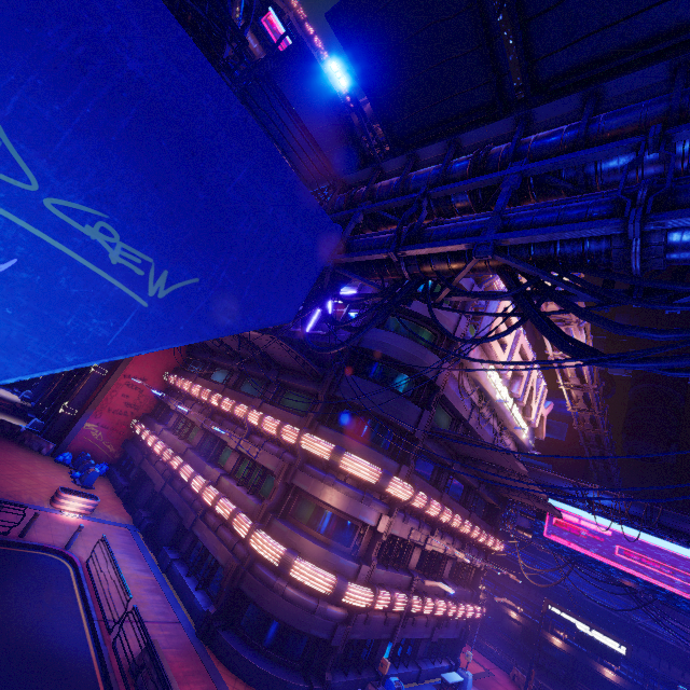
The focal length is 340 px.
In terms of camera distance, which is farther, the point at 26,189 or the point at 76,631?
the point at 76,631

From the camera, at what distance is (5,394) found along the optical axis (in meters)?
37.2

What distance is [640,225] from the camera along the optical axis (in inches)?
223

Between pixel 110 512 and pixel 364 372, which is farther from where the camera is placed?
pixel 110 512

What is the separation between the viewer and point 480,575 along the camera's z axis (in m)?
25.9

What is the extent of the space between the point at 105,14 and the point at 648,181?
910cm

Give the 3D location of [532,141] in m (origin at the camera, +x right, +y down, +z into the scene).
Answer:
(4.71, -5.12, 8.70)

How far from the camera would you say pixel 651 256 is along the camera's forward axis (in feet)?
20.1

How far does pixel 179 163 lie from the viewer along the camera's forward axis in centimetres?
584

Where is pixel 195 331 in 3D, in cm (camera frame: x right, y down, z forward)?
(-273, -25, 630)

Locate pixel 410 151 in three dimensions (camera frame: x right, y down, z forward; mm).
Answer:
(2192, -6503, 11594)

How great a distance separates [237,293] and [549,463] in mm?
71771

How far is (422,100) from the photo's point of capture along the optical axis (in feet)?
34.3

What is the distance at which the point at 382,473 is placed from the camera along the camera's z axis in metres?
15.6

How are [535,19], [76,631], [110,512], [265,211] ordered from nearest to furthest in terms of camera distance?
1. [265,211]
2. [535,19]
3. [76,631]
4. [110,512]

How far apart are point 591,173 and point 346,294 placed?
7.73 m

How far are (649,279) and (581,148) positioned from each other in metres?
3.53

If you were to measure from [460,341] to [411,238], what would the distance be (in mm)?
3291

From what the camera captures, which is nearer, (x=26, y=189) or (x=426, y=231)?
(x=26, y=189)

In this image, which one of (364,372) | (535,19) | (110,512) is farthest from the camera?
(110,512)

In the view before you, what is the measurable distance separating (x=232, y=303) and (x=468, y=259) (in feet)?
18.5

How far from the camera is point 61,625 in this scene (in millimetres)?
11938

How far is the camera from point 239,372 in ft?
82.6
